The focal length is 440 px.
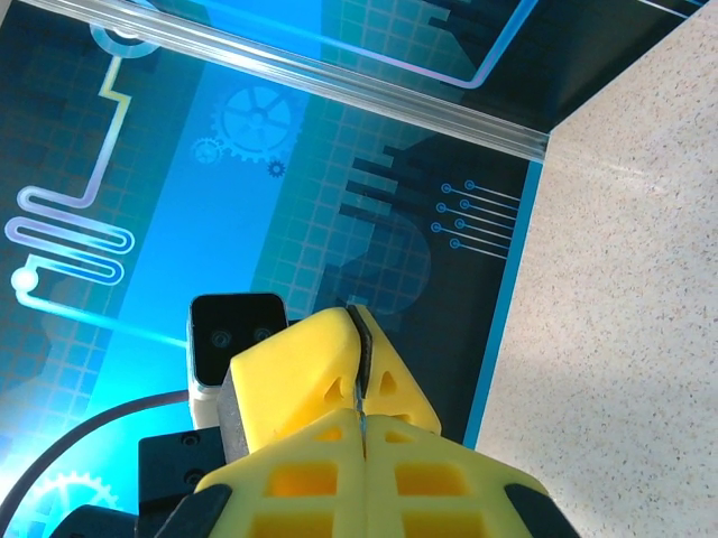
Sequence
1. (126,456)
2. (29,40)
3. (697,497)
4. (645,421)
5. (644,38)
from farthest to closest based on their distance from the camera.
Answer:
(29,40)
(126,456)
(644,38)
(645,421)
(697,497)

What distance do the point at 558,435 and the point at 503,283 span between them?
0.34 metres

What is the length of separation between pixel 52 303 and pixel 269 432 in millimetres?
769

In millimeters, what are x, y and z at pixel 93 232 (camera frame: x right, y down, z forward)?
(-440, -68, 718)

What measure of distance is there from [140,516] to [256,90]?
2.500 ft

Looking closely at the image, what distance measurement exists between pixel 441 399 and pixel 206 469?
0.65 metres

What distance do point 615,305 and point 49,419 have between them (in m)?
0.81

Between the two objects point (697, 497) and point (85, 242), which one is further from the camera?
point (85, 242)

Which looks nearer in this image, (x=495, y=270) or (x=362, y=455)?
(x=362, y=455)

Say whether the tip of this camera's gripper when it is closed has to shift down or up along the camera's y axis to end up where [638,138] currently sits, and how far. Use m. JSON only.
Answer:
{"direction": "up", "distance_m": 0.182}

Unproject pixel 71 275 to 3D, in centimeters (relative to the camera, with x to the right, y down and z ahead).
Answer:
(-47.1, 0.3, 70.8)

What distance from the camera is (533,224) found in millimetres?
687

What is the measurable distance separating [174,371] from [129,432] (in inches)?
4.52

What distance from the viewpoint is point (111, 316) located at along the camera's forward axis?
70.8 cm

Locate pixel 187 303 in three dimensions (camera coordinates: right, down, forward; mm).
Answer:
(-285, 49, 723)

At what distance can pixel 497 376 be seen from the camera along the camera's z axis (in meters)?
0.66

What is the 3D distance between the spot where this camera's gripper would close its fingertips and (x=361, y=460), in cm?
2.3

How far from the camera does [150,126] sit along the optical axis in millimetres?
747

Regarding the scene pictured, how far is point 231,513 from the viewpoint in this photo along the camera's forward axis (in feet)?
0.19

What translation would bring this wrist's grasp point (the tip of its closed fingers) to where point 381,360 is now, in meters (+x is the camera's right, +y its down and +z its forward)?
(0.004, -0.014, 0.011)

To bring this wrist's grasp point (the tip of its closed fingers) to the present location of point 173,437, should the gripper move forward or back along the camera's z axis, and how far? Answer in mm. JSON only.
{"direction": "forward", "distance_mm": 59}

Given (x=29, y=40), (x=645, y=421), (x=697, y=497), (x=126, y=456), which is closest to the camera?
(x=697, y=497)

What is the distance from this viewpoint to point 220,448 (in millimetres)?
153

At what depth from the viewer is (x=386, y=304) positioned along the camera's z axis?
29.76 inches

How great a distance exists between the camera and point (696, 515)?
0.953ft

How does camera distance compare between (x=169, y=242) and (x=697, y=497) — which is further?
(x=169, y=242)

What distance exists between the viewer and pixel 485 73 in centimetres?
66.3
